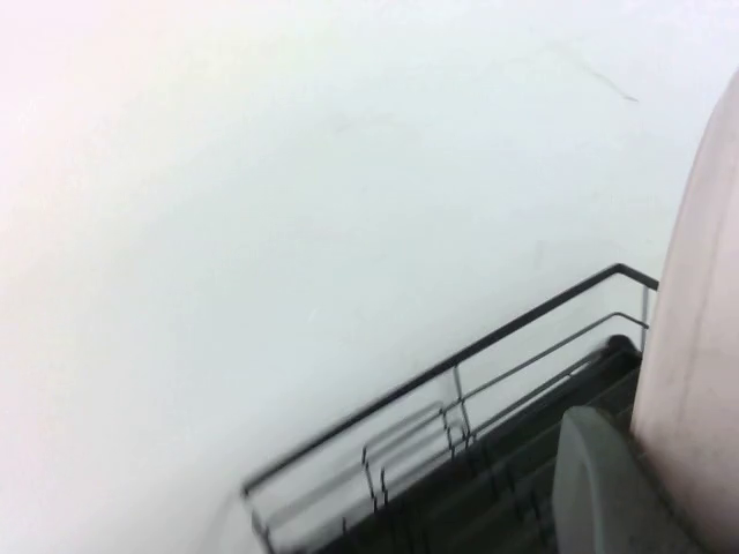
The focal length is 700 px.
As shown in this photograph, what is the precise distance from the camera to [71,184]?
37.9 cm

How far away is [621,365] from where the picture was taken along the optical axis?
29.11 inches

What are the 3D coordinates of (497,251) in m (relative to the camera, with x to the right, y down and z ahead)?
(0.109, -0.029, 0.576)

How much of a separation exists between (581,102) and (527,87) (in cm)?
5.8

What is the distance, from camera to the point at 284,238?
466 millimetres

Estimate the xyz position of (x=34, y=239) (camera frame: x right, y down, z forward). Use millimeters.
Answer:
(-179, -25, 380)

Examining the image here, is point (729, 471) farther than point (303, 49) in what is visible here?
No

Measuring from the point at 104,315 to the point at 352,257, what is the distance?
175 millimetres

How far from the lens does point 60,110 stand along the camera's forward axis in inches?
14.22

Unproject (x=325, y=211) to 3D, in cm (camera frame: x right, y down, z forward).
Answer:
(-2.8, -5.1, 47.3)

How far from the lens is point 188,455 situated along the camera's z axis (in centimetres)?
50.6

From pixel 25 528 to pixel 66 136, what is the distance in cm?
26.0

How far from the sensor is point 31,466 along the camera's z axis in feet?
1.440

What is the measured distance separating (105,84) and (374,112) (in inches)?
6.54

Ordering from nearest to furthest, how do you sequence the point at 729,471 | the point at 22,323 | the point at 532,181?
the point at 729,471 < the point at 22,323 < the point at 532,181

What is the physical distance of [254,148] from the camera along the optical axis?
42.2 centimetres

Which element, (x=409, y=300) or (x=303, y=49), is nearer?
(x=303, y=49)

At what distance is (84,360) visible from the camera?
427 millimetres

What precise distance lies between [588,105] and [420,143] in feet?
0.484

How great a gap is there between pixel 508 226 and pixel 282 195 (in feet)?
0.676

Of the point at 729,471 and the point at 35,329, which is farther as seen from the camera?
the point at 35,329

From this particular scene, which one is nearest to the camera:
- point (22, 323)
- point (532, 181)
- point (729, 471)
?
point (729, 471)

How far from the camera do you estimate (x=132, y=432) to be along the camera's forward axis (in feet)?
1.541
